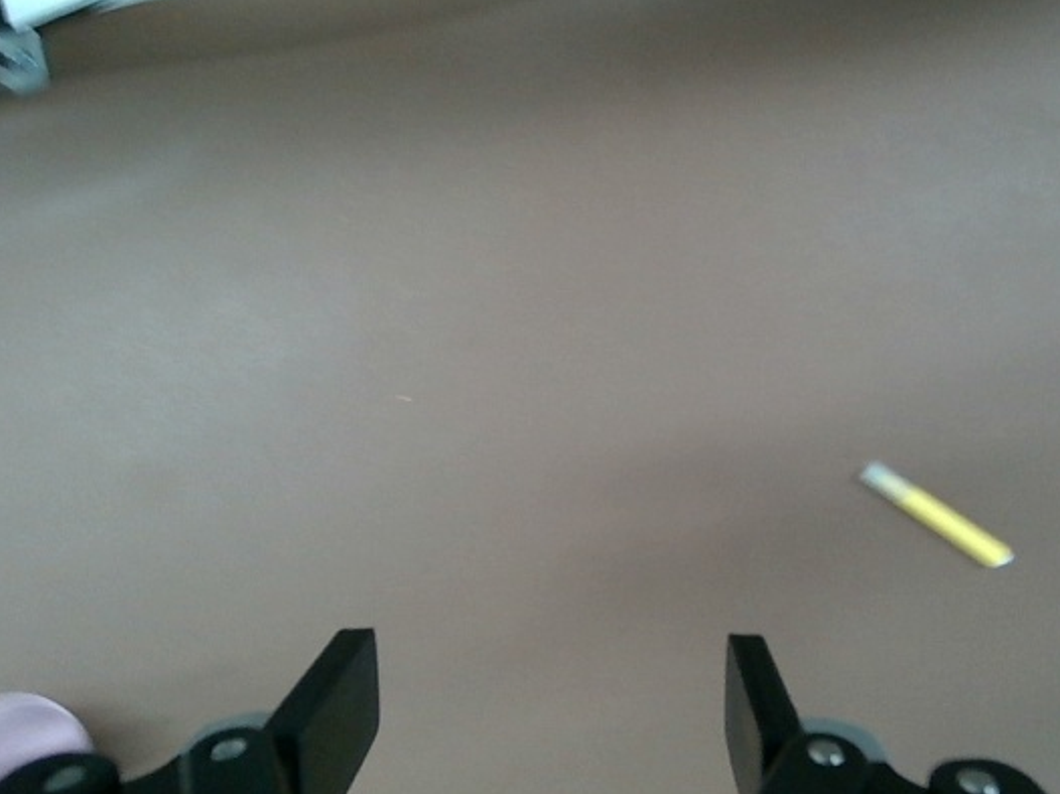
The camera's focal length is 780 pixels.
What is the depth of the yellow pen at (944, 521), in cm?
62.6
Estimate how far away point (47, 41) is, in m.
0.517
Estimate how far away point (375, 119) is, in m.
0.545
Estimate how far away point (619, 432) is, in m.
0.568
